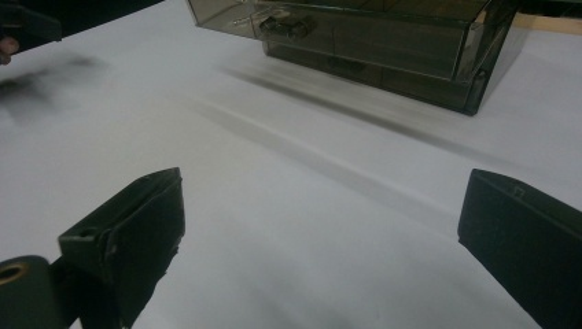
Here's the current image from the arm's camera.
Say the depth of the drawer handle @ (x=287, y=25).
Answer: 19.4 centimeters
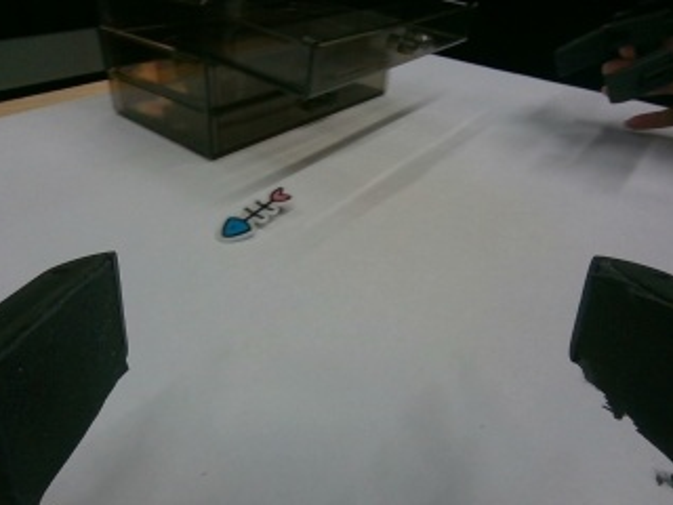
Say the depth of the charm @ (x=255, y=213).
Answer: 27.9 centimeters
